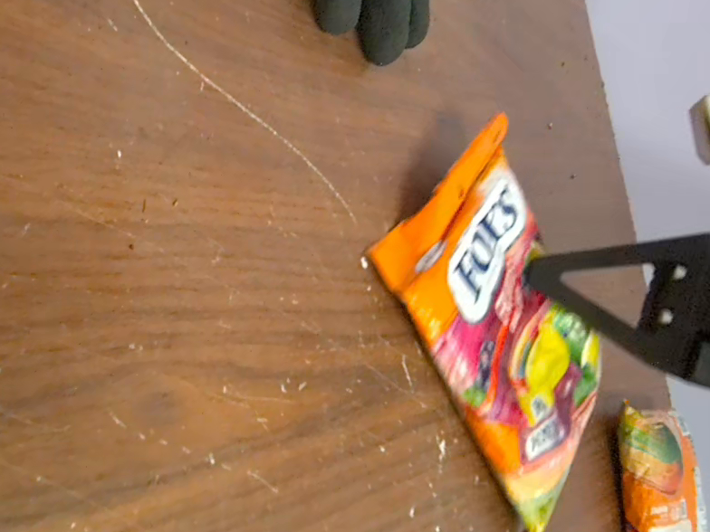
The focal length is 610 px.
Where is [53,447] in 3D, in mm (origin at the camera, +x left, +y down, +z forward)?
(79, 46, 146)

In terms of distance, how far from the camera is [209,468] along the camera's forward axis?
0.191 m

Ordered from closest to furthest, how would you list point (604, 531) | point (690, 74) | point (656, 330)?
point (656, 330) → point (604, 531) → point (690, 74)

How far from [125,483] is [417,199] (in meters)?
0.217

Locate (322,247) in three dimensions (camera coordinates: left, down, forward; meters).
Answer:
(0.016, -0.007, 0.262)

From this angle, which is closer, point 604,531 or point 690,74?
point 604,531

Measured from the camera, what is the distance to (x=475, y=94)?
428mm

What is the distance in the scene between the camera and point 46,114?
0.522ft

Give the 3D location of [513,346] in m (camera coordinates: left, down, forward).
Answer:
(-0.074, 0.039, 0.350)

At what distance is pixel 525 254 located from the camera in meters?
0.369

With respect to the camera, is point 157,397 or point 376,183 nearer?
point 157,397

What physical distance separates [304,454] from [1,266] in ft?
0.432

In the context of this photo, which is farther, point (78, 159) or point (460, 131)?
point (460, 131)

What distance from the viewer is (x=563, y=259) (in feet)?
1.208

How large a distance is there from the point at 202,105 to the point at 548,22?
1.511ft

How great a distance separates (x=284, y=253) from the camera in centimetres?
24.1

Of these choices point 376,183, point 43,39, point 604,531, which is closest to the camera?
point 43,39

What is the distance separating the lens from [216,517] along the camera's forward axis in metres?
0.190

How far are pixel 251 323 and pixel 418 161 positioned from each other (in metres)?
0.160

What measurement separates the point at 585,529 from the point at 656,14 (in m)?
0.467

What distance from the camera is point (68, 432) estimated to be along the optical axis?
15.0 cm

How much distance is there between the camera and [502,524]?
34.6cm

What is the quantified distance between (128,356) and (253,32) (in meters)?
0.139
